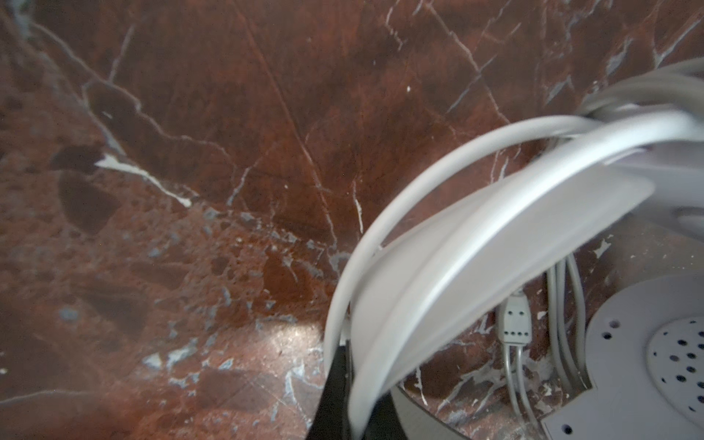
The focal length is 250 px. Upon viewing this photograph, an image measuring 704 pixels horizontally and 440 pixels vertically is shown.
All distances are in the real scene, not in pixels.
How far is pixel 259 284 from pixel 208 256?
0.068 feet

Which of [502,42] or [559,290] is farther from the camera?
[559,290]

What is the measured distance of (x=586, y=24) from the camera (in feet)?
0.350

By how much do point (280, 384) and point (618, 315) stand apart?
0.185 m

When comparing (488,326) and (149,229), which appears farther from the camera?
(488,326)

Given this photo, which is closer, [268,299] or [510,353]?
[268,299]

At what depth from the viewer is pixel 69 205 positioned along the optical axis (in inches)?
2.99

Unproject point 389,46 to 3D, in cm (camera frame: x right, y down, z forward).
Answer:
(1.4, -5.8, 8.8)

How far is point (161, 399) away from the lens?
9.7 cm

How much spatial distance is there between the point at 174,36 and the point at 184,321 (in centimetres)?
8.9

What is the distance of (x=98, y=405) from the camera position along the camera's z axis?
0.092 metres

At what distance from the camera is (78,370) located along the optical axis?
8.7 centimetres

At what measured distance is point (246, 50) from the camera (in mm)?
78

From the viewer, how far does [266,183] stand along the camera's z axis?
0.291 feet

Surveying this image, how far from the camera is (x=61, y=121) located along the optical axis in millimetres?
71

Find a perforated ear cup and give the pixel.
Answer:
(648, 343)

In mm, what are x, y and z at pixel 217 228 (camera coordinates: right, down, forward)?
(-47, 3, 88)

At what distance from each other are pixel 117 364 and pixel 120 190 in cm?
6.1
